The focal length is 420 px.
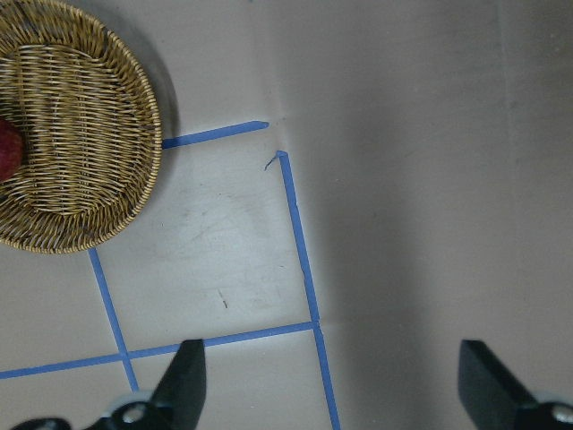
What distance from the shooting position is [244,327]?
19.81 inches

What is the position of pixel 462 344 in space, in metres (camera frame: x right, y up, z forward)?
(0.056, -0.044, 0.140)

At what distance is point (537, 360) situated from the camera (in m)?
0.505

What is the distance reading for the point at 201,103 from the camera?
1.444ft

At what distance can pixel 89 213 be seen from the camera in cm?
46.2

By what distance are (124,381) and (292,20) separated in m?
0.470

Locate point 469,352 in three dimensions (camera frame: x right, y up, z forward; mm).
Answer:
(56, -44, 133)

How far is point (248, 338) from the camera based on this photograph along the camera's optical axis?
0.507 m

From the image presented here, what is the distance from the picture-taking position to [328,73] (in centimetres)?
43.0

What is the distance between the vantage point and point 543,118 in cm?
43.5

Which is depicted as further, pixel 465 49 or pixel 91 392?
pixel 91 392

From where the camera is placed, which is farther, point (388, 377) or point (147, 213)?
point (388, 377)

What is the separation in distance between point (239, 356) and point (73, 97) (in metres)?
0.349

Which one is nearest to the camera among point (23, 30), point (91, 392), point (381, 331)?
point (23, 30)

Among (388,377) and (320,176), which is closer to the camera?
(320,176)

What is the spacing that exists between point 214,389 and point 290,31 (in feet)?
1.404

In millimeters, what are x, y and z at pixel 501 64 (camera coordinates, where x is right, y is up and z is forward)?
(211, 152, 423)

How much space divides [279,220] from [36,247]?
0.857ft

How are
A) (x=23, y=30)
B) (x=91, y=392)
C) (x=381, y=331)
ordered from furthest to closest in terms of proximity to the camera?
1. (x=91, y=392)
2. (x=381, y=331)
3. (x=23, y=30)

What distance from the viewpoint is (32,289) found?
499 mm

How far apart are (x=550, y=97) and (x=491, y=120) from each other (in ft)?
0.206

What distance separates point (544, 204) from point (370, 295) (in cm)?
21.6

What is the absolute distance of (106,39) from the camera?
1.302ft
